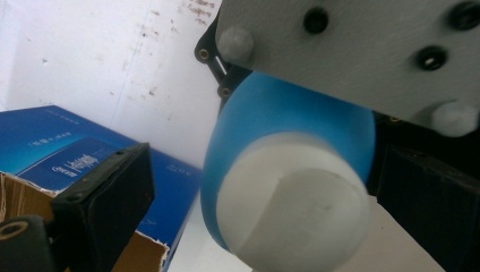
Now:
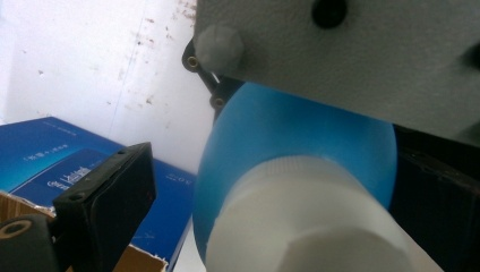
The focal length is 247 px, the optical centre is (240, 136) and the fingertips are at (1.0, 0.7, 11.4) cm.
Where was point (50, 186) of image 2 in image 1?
[55, 171]
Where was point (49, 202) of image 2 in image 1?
[54, 186]
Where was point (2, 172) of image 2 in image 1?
[7, 156]
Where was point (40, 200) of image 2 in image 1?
[45, 183]
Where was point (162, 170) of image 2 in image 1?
[162, 161]
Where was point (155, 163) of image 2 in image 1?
[155, 157]
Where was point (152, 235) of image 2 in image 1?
[154, 221]
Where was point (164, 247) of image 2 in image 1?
[166, 233]
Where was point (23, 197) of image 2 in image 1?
[29, 180]
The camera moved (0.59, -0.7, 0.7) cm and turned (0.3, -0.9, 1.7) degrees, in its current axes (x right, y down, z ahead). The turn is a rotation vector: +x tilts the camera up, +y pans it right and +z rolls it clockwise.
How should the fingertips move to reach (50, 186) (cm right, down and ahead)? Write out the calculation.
In image 1: (55, 171)
Lens distortion: small
Corrected for the turn = (55, 171) rotated by (-0.3, 0.9, -1.7) degrees = (62, 177)
Parallax in x = 62 − 50 = 12 px
Pixels from centre = 62 − 240 = -178 px
Depth = (focal length × move right − pixels from centre × move ahead) / parallax = (247 × 0.59 − (-178) × 0.7) / 12 = (145.73 − (-124.6)) / 12 = 270.33 / 12 = 22.5 cm
Right of the camera ≈ -17.5 cm
Down from the camera ≈ 4.6 cm
From the fingertips = (right, down, depth) − fingertips = (-17.5, 4.6, 22.5) − (1.0, 0.7, 11.4) = (-18.5, 3.9, 11.1) cm
If I closed now, would that point be between the fingertips? no
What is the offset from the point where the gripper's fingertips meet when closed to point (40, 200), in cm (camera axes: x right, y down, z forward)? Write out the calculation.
In image 1: (45, 183)
Lens distortion: small, but the shift is too small to rely on once the turn is undone
Depth ≈ 20.9 cm
Right of the camera ≈ -17.2 cm
Down from the camera ≈ 5.5 cm
From the fingertips = (right, down, depth) − fingertips = (-17.2, 5.5, 20.9) − (1.0, 0.7, 11.4) = (-18.2, 4.8, 9.5) cm
If I closed now, would that point be between the fingertips? no
